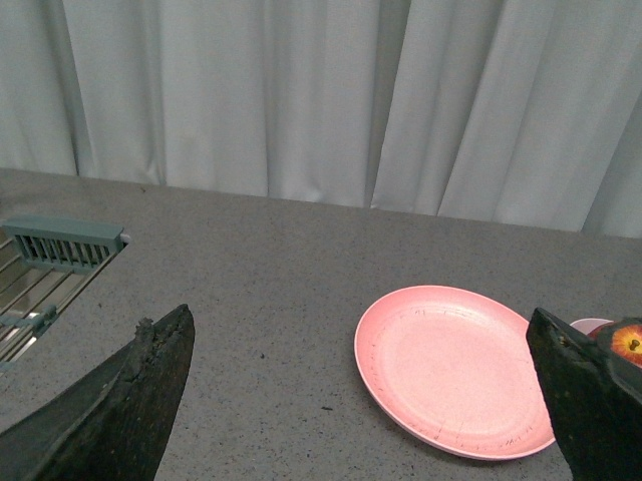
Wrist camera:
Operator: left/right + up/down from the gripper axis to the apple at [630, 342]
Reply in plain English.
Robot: The in-plane displacement from the gripper axis to the apple at [630, 342] amounts to 308 millimeters right and 221 millimeters down.
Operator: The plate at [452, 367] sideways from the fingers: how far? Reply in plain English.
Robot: The left/right displacement of the plate at [452, 367] relative to the tool tip is 138 millimeters right.
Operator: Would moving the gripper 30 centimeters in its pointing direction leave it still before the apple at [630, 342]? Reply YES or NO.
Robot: NO
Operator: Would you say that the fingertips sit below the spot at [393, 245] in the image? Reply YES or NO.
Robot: YES.
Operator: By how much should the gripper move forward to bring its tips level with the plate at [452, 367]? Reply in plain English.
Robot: The axial distance from the jaws to the plate at [452, 367] is 238 millimeters.
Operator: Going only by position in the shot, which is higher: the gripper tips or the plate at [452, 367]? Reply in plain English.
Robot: The gripper tips are higher in the shot.
